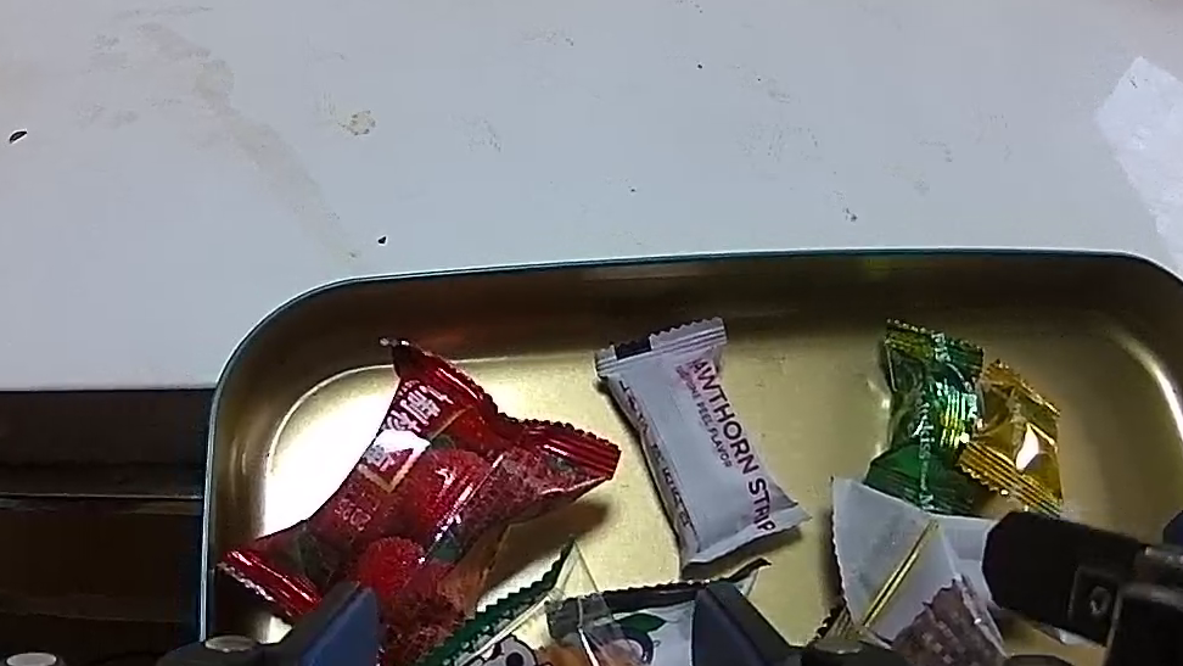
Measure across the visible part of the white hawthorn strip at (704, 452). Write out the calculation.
Actual size: about 6.4 cm
Edges: (653, 335), (747, 551)
Size in pixels = sqrt((747 - 653)^2 + (551 - 335)^2) = 236 px
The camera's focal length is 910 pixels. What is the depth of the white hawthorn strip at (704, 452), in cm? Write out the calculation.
Distance from the camera = focal length * actual size / size in pixels = 910 * 6.4 / 236 = 24.7 cm
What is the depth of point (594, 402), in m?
0.247
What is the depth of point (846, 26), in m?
0.344
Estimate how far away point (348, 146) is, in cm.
29.5
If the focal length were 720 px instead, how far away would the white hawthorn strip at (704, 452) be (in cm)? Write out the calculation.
Distance from the camera = focal length * actual size / size in pixels = 720 * 6.4 / 236 = 19.5 cm
